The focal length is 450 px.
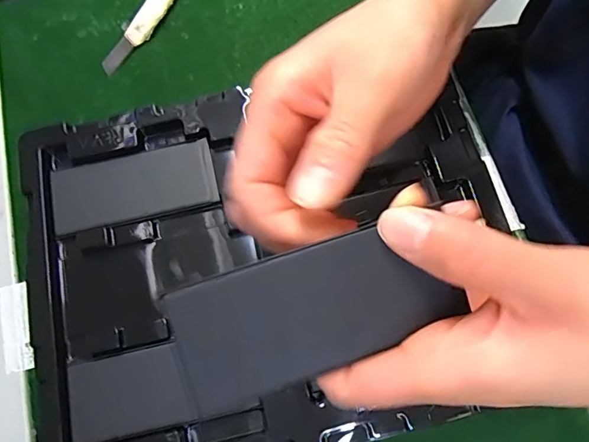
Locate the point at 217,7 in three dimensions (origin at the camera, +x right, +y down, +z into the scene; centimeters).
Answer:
(-5.4, -15.2, 31.9)

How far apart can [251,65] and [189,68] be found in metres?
0.042

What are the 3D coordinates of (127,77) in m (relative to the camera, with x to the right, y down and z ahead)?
(-0.112, -0.097, 0.302)

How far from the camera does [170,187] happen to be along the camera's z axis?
10.95 inches

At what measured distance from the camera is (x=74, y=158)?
0.906 ft

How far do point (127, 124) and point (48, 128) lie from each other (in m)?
0.049

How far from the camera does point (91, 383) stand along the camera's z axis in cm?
24.6

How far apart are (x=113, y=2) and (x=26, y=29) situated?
2.47 inches

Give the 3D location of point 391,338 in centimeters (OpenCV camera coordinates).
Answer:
(3.4, 4.1, 15.6)

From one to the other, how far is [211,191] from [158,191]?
0.033 m

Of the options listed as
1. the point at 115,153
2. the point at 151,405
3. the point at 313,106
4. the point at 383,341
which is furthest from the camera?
the point at 115,153

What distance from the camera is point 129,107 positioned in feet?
0.957

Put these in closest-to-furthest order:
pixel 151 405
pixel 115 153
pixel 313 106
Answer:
pixel 313 106, pixel 151 405, pixel 115 153

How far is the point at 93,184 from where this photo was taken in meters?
0.278

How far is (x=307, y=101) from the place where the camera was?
17.6 centimetres

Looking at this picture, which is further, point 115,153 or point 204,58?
point 204,58

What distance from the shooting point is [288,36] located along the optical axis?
0.314 meters

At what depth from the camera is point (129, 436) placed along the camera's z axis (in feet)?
0.776

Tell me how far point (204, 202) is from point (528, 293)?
0.191 metres

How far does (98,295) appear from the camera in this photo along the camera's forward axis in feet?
0.849

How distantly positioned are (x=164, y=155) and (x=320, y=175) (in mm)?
157

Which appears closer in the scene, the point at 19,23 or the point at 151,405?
the point at 151,405

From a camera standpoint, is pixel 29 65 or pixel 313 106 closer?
pixel 313 106
